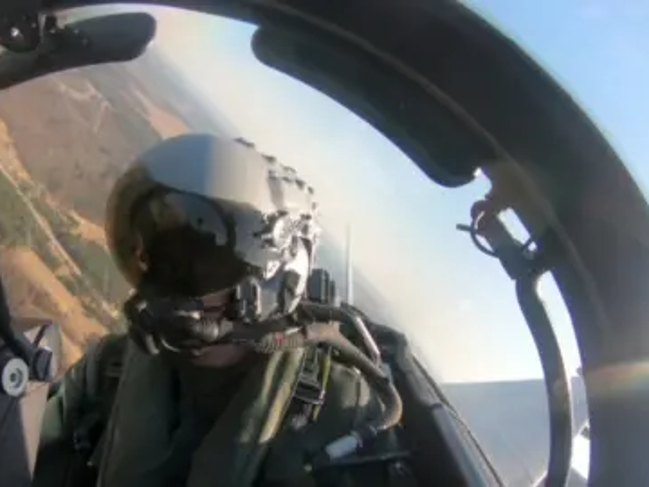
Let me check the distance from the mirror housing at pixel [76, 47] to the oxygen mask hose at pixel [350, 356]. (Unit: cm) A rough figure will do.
57 centimetres
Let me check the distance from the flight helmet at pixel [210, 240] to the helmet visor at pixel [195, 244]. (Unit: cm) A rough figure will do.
2 centimetres
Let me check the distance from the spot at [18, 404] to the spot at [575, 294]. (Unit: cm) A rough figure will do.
72 centimetres
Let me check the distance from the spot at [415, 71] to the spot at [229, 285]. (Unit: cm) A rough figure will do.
40 centimetres
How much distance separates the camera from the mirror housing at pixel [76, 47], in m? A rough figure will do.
2.38 metres
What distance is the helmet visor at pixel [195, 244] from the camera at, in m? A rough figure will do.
2.31 metres
